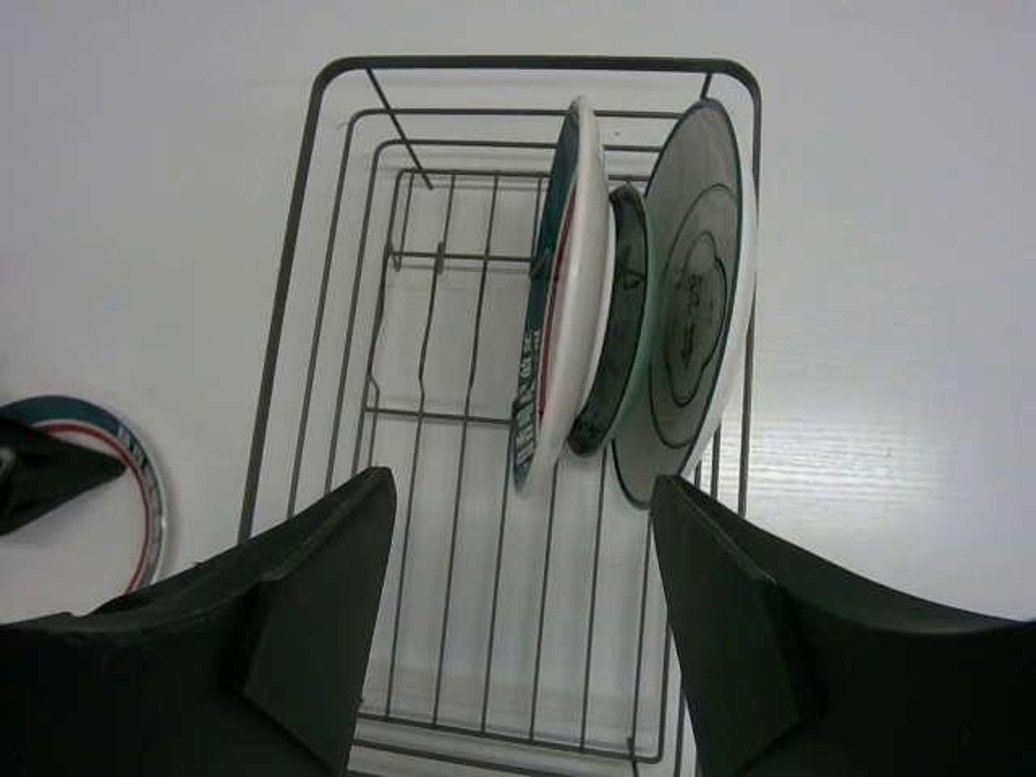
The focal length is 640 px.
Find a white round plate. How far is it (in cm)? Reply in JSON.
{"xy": [573, 263], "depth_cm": 24.5}
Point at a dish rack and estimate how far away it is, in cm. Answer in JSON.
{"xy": [523, 659], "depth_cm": 39.9}
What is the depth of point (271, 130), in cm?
49.1
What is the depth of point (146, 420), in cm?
46.5
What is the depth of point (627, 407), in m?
0.30
